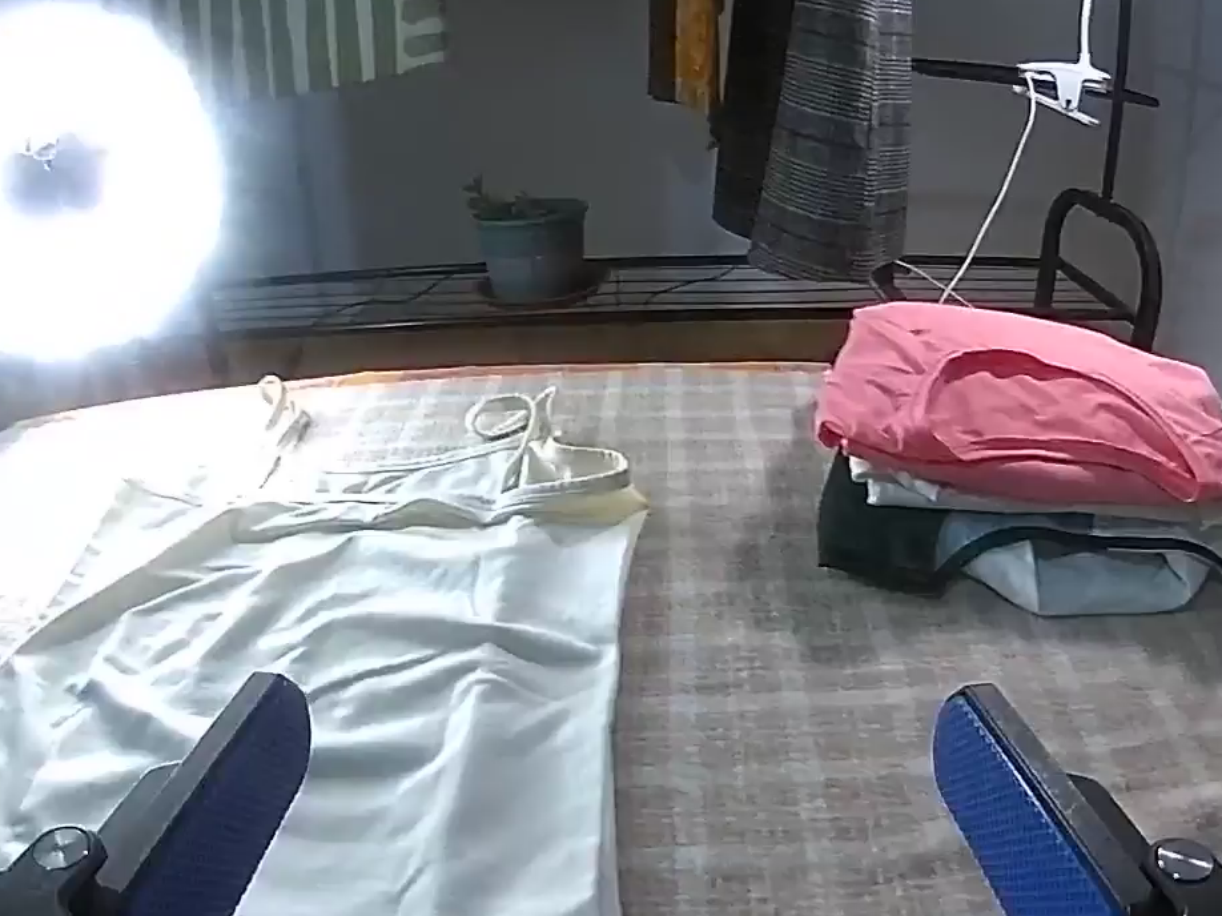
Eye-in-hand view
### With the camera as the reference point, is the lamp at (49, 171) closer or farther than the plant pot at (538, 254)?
closer

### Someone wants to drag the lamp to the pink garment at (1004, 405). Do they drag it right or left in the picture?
right

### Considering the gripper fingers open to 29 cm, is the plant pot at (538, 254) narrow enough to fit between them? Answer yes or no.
yes

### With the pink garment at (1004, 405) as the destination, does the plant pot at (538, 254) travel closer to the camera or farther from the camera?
closer

